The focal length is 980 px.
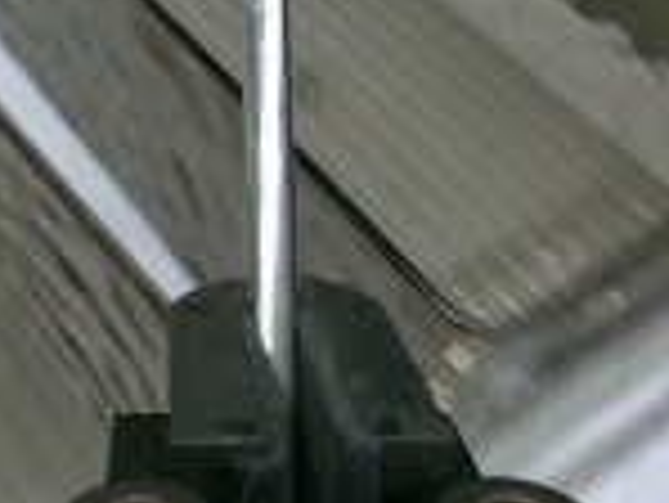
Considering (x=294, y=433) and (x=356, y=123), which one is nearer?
(x=294, y=433)

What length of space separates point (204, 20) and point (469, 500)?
0.948 feet

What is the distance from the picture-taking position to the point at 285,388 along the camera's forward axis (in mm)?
94

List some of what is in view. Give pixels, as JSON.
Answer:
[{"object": "stick", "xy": [262, 42]}]

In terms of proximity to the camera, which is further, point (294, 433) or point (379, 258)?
point (379, 258)

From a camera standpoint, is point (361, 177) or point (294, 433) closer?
point (294, 433)

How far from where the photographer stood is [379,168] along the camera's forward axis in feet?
1.016

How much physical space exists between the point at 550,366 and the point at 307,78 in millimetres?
138

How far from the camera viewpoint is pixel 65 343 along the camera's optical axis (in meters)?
0.228

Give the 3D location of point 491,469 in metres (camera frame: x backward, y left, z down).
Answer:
(-0.253, -0.039, 0.055)

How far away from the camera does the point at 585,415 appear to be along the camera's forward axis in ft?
0.883

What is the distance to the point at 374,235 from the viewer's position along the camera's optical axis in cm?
19.4

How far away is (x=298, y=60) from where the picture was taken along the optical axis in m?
0.335

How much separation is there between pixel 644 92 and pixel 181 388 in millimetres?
262

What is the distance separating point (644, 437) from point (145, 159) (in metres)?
0.151

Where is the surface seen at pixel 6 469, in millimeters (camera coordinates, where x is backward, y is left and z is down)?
(-224, 79, 52)

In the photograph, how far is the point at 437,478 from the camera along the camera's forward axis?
7.9 cm

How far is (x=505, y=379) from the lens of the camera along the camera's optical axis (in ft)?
0.709
